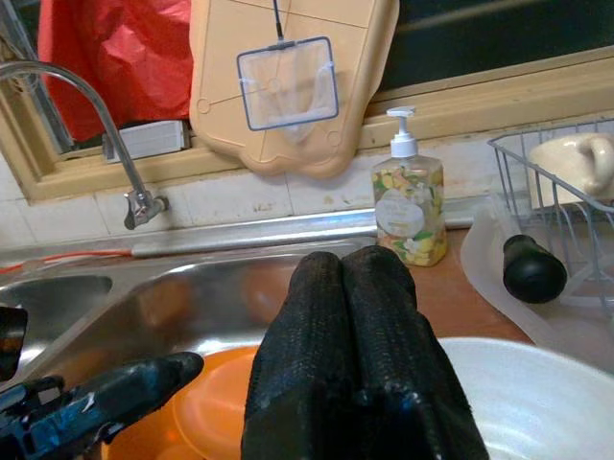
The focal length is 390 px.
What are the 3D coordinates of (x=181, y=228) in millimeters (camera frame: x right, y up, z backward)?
(-228, -6, -702)

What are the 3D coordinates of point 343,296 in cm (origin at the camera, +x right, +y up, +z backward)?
(0.8, -1.5, -7.9)

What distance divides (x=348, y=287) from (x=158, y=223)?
2.262 ft

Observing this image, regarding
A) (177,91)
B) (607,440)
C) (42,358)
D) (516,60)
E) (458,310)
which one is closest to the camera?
(607,440)

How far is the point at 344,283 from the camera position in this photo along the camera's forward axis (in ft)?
0.277

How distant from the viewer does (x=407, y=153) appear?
1.447ft

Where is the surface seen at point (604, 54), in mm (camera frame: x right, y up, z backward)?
(400, 230, -516)

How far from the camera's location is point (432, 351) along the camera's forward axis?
62 millimetres

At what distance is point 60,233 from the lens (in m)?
0.777

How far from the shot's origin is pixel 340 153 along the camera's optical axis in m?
0.563

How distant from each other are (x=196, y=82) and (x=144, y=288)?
12.84 inches

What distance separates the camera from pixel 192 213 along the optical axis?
26.99 inches

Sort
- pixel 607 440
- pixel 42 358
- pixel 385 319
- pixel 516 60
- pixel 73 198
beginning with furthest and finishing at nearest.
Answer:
pixel 73 198, pixel 516 60, pixel 42 358, pixel 607 440, pixel 385 319

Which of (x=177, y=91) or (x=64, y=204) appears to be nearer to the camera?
(x=177, y=91)

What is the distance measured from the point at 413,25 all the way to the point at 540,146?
26.6cm

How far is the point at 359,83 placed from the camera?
0.528 metres

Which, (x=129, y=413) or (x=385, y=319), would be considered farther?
(x=129, y=413)

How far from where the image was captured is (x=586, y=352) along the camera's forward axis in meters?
0.276

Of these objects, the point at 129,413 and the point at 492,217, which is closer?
the point at 129,413

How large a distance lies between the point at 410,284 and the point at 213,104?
1.847 feet

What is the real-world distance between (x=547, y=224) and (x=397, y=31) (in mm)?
346

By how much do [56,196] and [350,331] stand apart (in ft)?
2.779

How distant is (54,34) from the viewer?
0.597 meters
